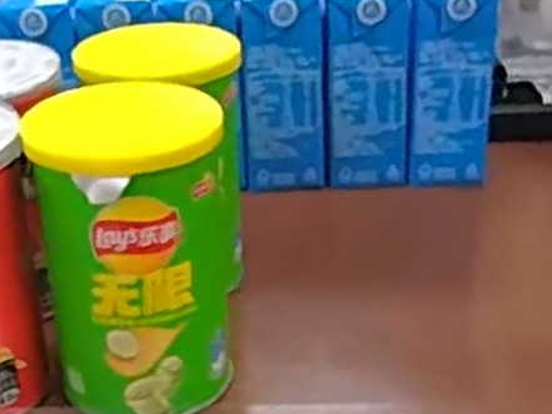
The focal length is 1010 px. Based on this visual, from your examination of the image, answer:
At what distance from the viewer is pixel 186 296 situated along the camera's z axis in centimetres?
35.5

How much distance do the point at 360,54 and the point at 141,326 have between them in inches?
9.20

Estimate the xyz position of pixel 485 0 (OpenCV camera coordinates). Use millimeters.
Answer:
(104, -103, 516)

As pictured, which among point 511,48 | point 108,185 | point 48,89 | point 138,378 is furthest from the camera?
point 511,48

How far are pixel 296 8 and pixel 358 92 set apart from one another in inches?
2.22

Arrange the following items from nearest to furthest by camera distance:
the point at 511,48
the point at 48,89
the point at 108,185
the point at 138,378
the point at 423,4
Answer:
the point at 108,185
the point at 138,378
the point at 48,89
the point at 423,4
the point at 511,48

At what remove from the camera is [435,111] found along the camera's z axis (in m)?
0.55

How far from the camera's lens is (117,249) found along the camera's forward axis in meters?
0.34

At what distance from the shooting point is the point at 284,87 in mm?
534

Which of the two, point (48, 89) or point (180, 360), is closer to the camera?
point (180, 360)

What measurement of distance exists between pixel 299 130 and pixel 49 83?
174 millimetres

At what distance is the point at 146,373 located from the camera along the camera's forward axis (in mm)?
359

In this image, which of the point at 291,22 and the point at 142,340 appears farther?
the point at 291,22

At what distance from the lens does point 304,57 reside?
20.82 inches

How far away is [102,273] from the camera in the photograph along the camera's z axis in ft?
1.12

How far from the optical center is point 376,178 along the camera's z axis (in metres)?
0.56

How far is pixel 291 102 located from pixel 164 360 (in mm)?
214

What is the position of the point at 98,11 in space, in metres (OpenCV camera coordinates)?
(-0.091, -0.100, 0.515)

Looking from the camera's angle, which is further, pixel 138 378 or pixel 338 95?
pixel 338 95

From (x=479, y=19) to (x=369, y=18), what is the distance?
55 millimetres

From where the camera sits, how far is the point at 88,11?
20.29 inches

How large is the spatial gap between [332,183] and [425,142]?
5.4 centimetres

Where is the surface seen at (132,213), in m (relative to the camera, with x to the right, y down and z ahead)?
(-0.048, 0.002, 0.333)
